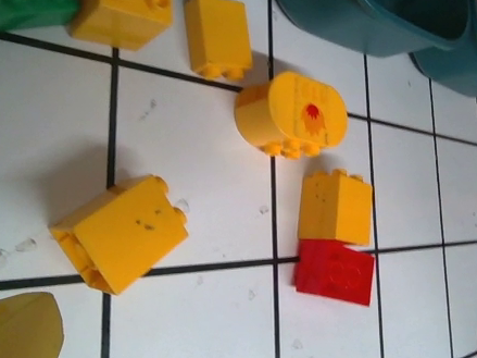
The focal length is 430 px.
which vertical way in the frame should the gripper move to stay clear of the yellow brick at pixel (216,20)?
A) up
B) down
B) down
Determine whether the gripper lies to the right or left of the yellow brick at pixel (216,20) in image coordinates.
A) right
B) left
A) right
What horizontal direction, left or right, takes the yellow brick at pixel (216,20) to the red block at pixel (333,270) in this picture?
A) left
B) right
B) right
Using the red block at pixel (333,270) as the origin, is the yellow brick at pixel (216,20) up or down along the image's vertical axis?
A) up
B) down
A) up
